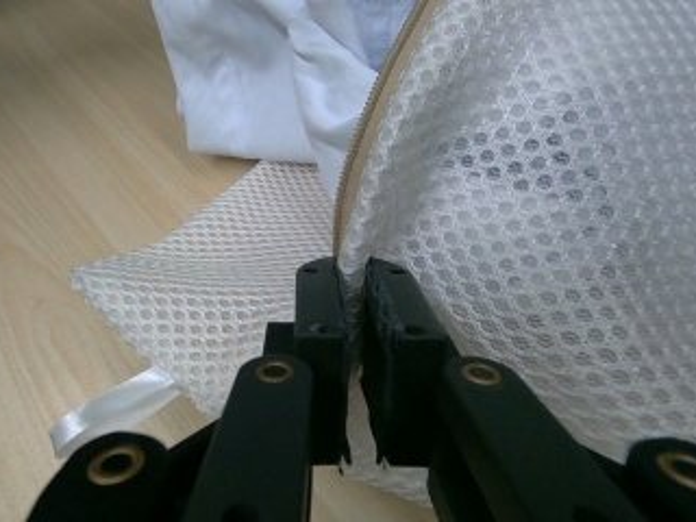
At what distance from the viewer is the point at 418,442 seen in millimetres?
75

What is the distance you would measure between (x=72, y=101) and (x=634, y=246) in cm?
25.5

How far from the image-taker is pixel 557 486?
1.98 inches

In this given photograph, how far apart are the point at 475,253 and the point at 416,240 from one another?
0.01 meters

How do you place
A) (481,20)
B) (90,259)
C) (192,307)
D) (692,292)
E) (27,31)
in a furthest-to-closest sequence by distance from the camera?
(27,31) > (90,259) > (192,307) > (692,292) > (481,20)

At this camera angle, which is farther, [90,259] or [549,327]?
[90,259]

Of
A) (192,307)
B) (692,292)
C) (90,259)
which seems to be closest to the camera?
(692,292)

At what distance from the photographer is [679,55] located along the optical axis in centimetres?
11.4

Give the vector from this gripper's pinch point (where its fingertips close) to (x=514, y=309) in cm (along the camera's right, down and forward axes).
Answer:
(4.1, 0.3, 0.1)

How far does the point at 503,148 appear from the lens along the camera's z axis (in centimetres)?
11.1

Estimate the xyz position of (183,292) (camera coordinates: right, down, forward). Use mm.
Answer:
(-52, 10, 144)

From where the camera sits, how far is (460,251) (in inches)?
4.47

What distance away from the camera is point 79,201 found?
0.660 ft

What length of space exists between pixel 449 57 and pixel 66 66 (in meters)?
0.25

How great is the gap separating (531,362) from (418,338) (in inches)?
2.10

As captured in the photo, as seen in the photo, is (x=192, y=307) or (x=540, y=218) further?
(x=192, y=307)

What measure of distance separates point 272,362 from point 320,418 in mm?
12

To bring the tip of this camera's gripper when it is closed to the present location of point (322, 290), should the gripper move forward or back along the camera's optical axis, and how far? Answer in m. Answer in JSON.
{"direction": "back", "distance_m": 0.023}

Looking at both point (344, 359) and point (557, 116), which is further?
point (557, 116)

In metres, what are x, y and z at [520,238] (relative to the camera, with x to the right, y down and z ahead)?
(0.039, -0.005, 0.112)

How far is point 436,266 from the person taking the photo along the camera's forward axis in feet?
0.38

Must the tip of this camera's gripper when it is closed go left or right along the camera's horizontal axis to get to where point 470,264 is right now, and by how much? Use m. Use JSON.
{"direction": "right", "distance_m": 0.031}

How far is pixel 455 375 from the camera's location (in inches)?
2.71

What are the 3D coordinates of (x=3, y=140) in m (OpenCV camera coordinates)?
(-0.177, -0.062, 0.225)

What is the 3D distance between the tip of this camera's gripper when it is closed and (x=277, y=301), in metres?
0.05

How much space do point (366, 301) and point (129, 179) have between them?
15.8cm

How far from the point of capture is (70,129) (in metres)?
0.23
